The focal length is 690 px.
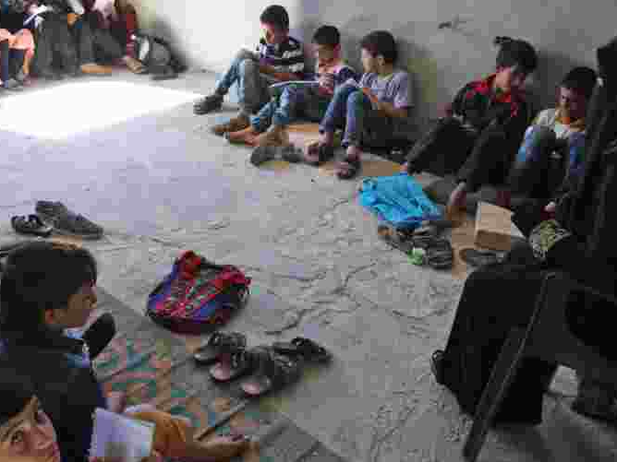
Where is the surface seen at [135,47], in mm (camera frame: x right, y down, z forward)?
(-1718, -1824, 6740)

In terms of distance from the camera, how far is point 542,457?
2.41 meters

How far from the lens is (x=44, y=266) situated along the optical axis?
6.27 ft

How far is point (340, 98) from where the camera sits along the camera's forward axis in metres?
4.91

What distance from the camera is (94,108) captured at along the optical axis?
556 centimetres

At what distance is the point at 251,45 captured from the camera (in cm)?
610

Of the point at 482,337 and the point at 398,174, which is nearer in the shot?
the point at 482,337

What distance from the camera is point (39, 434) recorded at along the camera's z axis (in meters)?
1.36

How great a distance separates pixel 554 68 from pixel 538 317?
2729 millimetres

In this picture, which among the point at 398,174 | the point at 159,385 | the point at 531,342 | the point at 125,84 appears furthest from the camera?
the point at 125,84

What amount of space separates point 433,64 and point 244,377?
3.04 metres

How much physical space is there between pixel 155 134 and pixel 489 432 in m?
3.47

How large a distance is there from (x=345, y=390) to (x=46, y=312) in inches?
48.7

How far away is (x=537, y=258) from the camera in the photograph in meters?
2.39

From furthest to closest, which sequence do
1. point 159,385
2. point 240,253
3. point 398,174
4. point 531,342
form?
1. point 398,174
2. point 240,253
3. point 159,385
4. point 531,342

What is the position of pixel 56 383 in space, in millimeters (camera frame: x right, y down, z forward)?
(-656, 397, 1781)

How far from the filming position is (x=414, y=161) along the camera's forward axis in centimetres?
457

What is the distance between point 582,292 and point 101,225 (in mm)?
2596

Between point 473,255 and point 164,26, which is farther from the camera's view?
point 164,26

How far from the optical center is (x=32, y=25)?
6069 mm

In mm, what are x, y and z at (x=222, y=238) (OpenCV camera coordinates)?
(-467, 39, 3703)

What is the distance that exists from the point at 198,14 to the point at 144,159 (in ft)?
8.00

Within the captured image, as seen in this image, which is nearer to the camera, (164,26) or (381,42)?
(381,42)
